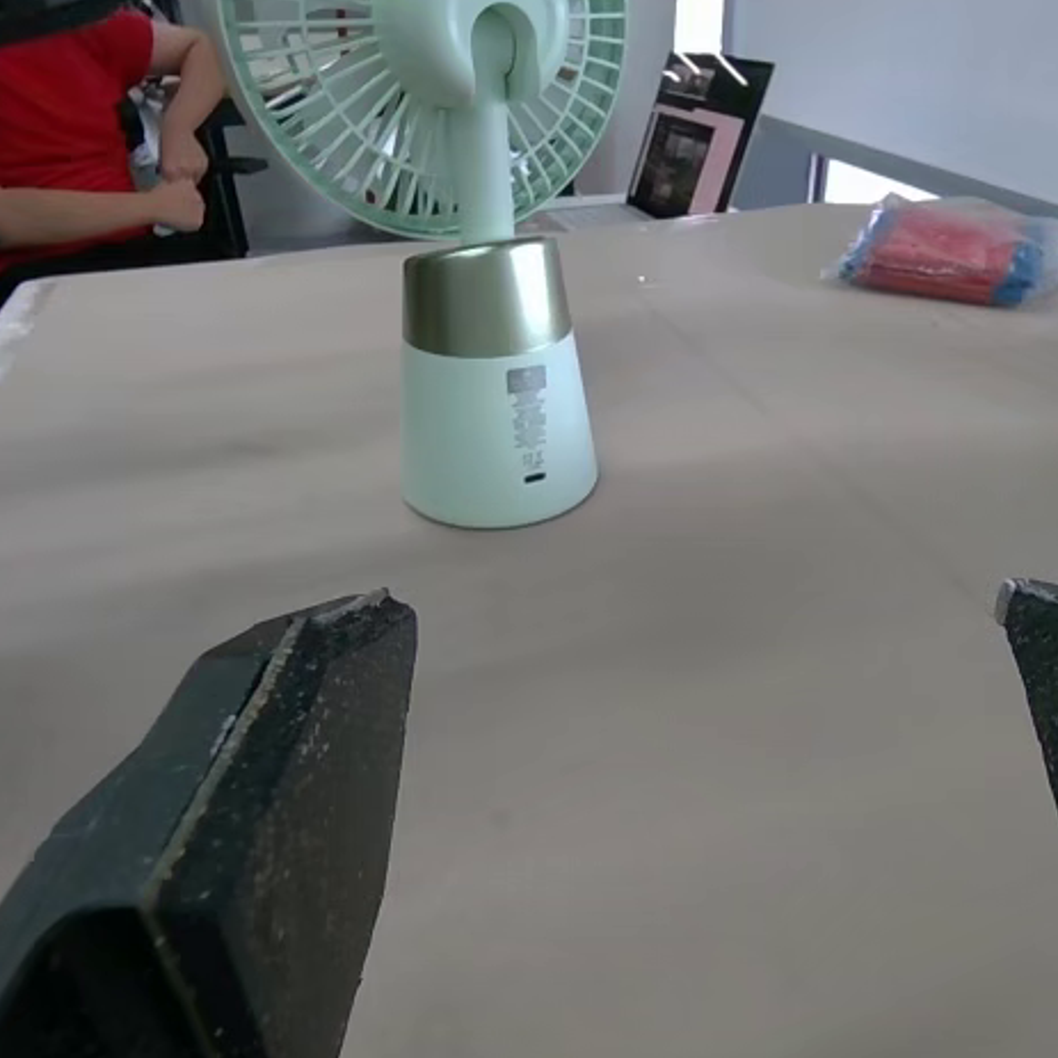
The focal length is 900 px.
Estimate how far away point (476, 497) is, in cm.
33.6
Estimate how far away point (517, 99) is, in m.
0.292
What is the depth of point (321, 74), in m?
0.282
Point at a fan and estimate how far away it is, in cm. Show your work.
Location: (439, 108)
Opposite edges: (245, 113), (611, 113)
Apparent size = 611 - 245 = 366 px
Real size ≈ 12.6 cm
Distance from the camera = focal length * real size / apparent size = 900 * 12.6 / 366 = 31.0 cm
